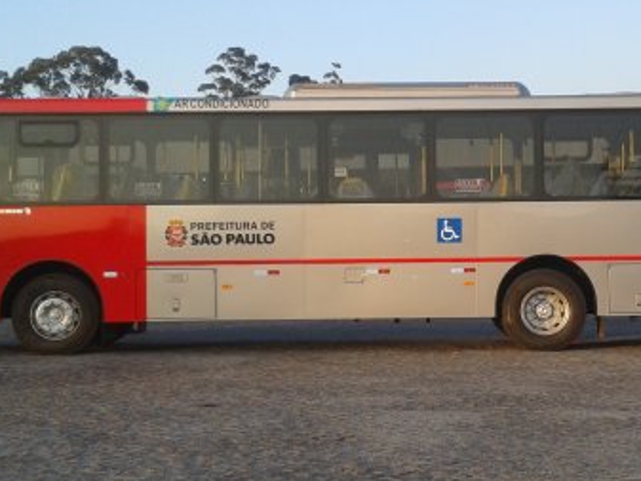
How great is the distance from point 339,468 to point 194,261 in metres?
7.79

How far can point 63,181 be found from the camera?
14517mm

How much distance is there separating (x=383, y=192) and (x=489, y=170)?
4.56ft

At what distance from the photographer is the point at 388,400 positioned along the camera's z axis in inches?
385

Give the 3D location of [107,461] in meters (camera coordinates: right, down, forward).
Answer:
(-1.34, 1.39, 7.16)

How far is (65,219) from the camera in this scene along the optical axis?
47.4ft

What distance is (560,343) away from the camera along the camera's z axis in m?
14.0

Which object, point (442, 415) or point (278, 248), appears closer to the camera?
point (442, 415)

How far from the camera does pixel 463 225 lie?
1409cm

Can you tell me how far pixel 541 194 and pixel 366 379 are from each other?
13.4ft

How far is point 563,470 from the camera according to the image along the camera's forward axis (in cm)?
663

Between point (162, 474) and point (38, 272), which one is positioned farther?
point (38, 272)

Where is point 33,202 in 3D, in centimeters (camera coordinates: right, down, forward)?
(-362, -48, 1450)

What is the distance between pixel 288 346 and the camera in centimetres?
1548

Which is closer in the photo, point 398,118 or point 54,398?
point 54,398

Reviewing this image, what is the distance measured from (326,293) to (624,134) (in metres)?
4.32

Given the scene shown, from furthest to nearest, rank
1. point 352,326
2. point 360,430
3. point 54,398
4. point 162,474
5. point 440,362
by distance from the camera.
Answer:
point 352,326 → point 440,362 → point 54,398 → point 360,430 → point 162,474

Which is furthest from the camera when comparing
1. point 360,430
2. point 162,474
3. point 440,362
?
point 440,362

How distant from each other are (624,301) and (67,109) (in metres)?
7.50

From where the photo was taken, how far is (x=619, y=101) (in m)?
14.2

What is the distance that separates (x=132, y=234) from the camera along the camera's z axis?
47.2 feet

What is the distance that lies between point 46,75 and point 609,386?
179 feet

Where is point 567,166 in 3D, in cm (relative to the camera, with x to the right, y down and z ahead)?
(316, -95, 1414)
